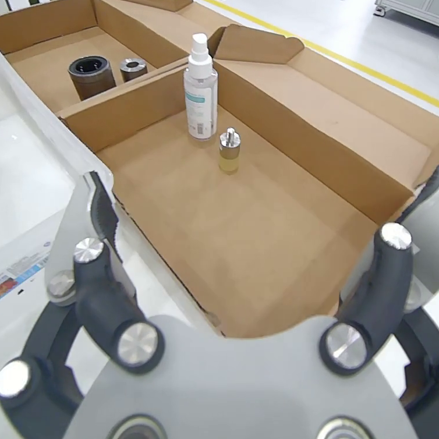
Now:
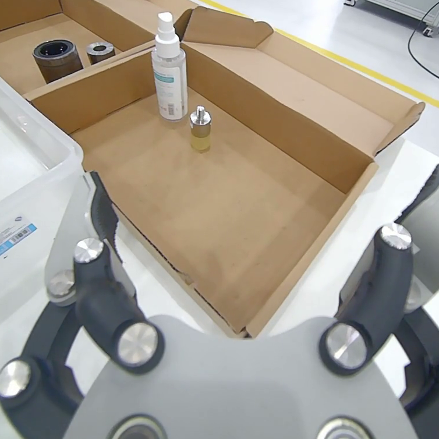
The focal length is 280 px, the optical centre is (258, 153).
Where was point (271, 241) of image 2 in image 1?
[299, 274]
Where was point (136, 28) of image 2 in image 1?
[169, 44]
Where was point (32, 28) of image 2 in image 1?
[68, 41]
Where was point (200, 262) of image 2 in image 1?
[225, 294]
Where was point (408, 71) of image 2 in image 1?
out of view
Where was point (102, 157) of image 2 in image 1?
[129, 175]
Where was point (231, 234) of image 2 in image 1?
[258, 265]
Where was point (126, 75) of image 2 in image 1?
[157, 93]
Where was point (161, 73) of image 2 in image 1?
[192, 93]
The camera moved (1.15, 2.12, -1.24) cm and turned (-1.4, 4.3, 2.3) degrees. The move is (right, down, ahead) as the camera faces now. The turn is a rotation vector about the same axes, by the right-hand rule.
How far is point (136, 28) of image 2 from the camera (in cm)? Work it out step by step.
Match in image 1: (169, 44)
Lens distortion: small
Without the rotation = (169, 44) rotated by (1.4, -4.3, -2.3) degrees = (140, 37)
Disparity in y = 37 - 28 = 9 px, too small to triangulate
Estimated depth ~ 43.8 cm
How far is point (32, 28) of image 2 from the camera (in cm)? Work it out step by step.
Match in image 1: (68, 41)
Lens distortion: too large to triangulate
Estimated depth ~ 50.5 cm
